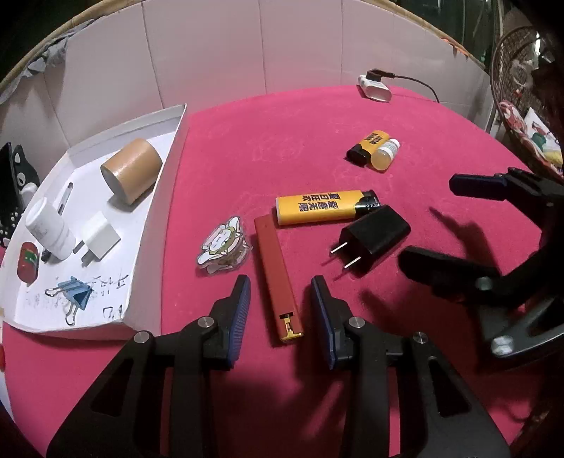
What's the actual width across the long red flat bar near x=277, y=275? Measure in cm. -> Something like 1.3 centimeters.
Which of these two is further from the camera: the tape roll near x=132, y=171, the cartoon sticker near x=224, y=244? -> That's the tape roll.
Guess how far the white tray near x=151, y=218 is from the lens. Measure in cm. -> I'd say 12.4 centimeters.
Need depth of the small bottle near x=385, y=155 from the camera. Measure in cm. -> Approximately 18.4 centimeters.
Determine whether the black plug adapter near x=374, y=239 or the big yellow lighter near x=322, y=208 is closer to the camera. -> The nearer one is the black plug adapter.
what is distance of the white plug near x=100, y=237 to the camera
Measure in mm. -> The camera is 129 millimeters from the white plug near x=100, y=237.
